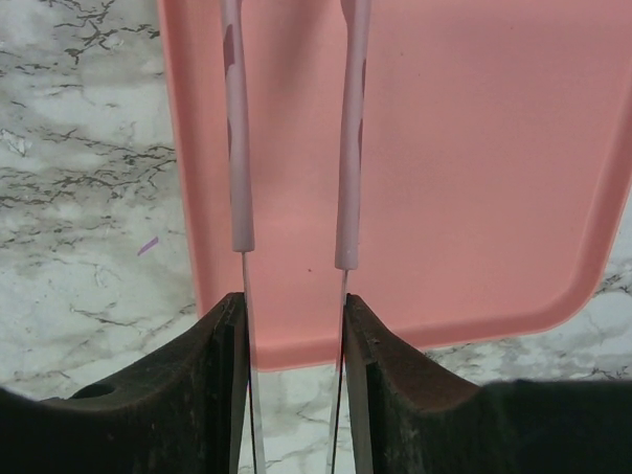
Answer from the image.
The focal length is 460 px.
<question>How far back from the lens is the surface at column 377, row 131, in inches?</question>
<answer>8.0</answer>
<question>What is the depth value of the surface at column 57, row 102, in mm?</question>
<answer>175</answer>
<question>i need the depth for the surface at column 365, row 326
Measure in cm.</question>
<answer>10.9</answer>
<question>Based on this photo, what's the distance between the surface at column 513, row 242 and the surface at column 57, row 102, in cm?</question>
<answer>22.5</answer>
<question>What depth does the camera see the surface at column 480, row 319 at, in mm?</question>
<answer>263</answer>
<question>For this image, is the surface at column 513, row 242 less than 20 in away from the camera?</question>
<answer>yes</answer>
